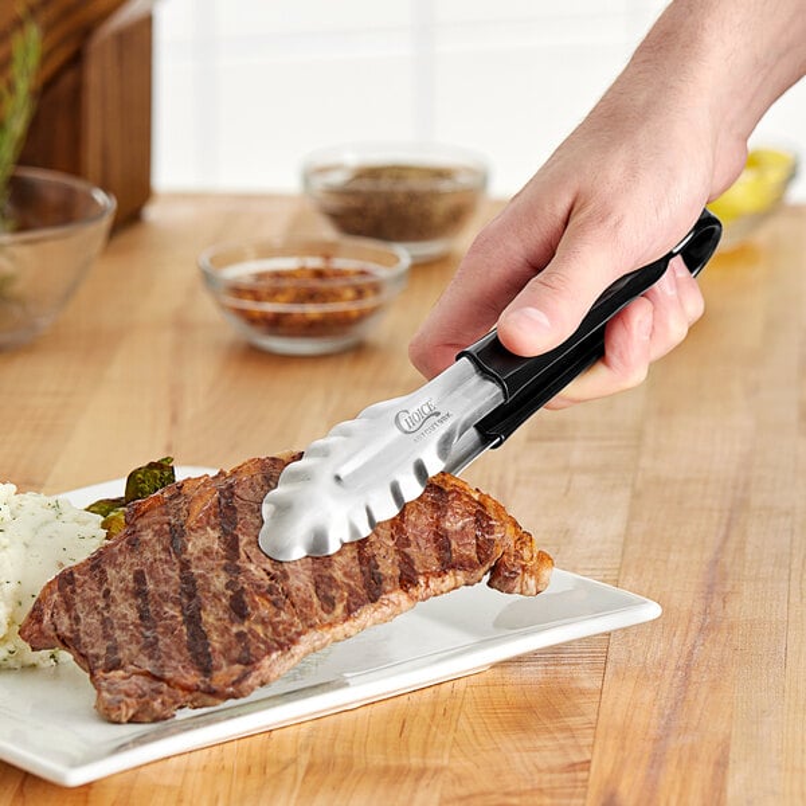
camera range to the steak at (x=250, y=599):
92 cm.
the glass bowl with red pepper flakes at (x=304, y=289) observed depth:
132 cm.
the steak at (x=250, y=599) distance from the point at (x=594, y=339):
23 cm.
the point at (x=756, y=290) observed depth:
143 cm.
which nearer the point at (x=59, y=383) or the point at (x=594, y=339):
The point at (x=594, y=339).
